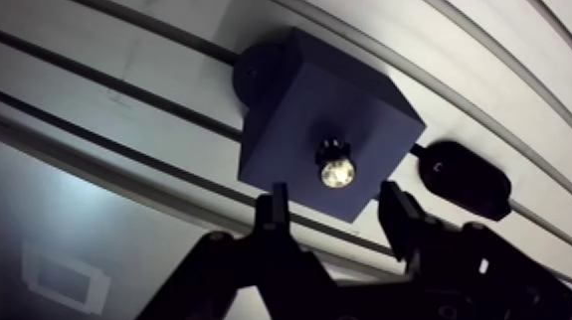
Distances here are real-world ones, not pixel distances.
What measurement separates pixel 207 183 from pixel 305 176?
11.9cm

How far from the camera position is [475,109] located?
27.2cm

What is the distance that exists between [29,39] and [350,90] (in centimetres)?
22.0

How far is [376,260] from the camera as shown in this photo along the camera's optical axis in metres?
0.350

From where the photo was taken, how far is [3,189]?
10.55 inches

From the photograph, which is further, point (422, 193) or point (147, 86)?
point (422, 193)

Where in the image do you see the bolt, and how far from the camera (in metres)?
(336, 171), 0.185 metres

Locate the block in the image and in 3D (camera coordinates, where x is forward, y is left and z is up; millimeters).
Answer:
[305,106], at (180, -9, 25)

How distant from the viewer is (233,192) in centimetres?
30.2

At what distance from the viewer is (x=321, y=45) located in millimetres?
215

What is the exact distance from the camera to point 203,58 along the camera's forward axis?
0.772ft

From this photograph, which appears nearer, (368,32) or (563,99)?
(368,32)

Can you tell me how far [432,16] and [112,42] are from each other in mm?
211

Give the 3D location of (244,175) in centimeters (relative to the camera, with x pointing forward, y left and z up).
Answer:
(19.9, 2.2, -0.8)

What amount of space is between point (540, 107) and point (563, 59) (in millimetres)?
46

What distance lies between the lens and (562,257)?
383 mm

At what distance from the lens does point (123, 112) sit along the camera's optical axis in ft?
0.828

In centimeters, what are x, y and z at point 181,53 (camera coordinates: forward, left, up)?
(23.2, 6.7, 6.9)
